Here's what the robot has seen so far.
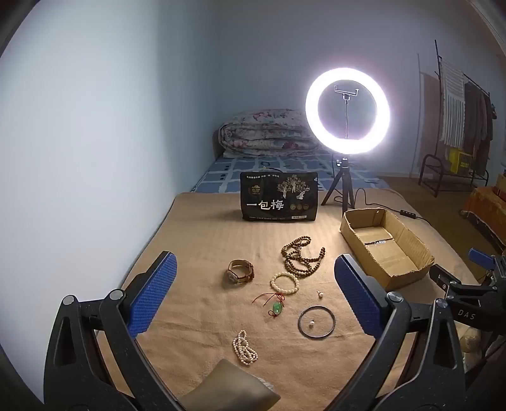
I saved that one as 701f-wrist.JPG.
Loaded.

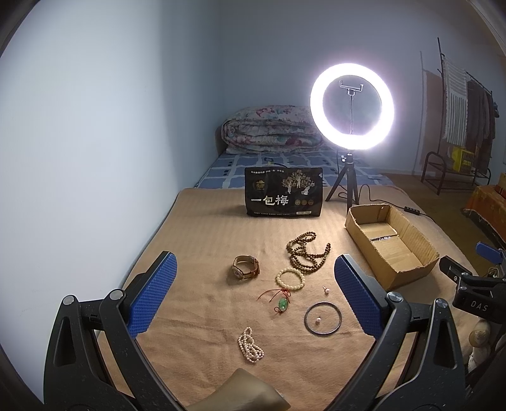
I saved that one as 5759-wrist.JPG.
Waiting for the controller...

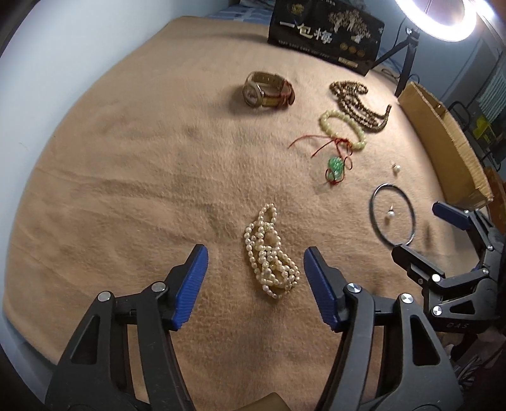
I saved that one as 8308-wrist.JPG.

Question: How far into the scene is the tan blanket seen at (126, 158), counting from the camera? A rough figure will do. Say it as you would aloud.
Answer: One hundred fifty millimetres

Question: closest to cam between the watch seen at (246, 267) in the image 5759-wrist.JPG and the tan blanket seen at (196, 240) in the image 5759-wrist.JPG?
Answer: The watch

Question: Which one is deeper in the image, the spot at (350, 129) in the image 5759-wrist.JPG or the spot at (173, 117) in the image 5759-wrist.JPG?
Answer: The spot at (173, 117) in the image 5759-wrist.JPG

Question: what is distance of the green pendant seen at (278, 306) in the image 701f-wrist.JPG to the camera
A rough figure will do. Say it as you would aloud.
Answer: Three hundred thirty-three millimetres

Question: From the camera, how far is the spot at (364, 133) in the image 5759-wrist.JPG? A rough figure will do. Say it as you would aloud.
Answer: Four hundred ninety millimetres

